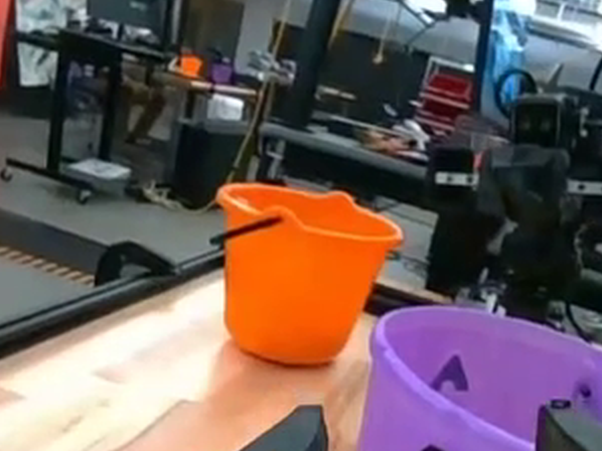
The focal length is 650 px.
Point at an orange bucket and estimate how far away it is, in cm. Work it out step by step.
Pixel: (303, 262)
Edges: (226, 273), (379, 273)
Size in pixels = 379 - 226 = 153 px
Physical size ≈ 13.1 cm
Depth = focal length × physical size / size in pixels = 650 × 13.1 / 153 = 55.7 cm
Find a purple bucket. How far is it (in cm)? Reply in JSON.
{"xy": [474, 365], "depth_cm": 40.9}
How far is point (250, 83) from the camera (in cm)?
527.2
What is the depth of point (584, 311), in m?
1.090
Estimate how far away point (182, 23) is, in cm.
441.2
